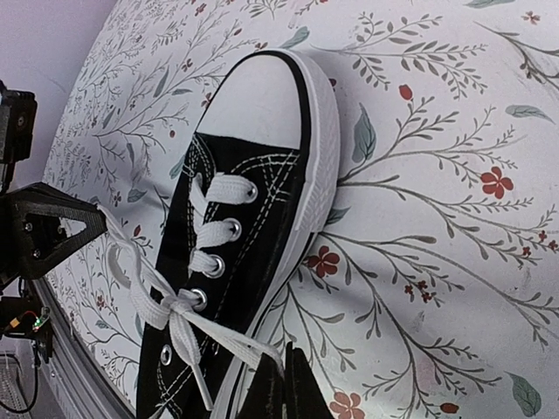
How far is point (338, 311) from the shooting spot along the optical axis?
0.433 ft

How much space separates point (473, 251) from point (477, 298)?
20mm

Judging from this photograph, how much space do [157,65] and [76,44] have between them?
44.3 cm

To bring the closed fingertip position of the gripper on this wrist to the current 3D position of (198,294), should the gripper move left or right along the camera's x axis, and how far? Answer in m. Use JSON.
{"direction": "left", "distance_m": 0.035}

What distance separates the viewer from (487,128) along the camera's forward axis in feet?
0.358

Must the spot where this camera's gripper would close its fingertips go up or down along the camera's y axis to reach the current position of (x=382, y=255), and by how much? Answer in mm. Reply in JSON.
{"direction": "up", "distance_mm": 31}

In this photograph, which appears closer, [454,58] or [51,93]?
[454,58]

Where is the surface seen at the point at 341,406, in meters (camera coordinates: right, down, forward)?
(0.029, 0.096, 0.120)

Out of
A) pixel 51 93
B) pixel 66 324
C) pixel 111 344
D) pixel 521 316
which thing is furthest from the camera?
pixel 51 93

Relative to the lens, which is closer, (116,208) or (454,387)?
(454,387)

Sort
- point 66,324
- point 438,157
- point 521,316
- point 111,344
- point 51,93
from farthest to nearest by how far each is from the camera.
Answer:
point 51,93 > point 66,324 > point 111,344 > point 438,157 > point 521,316

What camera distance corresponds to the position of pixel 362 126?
0.142 meters

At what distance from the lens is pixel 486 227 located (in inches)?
4.10

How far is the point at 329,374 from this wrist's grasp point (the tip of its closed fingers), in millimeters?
49

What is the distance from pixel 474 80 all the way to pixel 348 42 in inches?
3.04

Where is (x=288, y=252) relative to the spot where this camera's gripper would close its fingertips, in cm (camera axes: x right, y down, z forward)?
(0.2, -3.3, 3.1)

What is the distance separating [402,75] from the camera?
135mm

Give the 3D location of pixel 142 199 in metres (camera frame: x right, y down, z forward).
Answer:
(-0.115, -0.007, 0.230)

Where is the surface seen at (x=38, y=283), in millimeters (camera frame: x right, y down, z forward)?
(-406, 127, 374)

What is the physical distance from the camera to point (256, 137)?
4.70 inches

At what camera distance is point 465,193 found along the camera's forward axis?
0.111 meters

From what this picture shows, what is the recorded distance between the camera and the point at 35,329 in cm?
32.2

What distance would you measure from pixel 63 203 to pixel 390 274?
213 millimetres

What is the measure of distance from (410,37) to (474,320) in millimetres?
145

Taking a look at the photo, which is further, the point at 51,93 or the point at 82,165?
the point at 51,93

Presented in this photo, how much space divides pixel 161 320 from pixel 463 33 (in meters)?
0.203

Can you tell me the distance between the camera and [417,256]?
118 millimetres
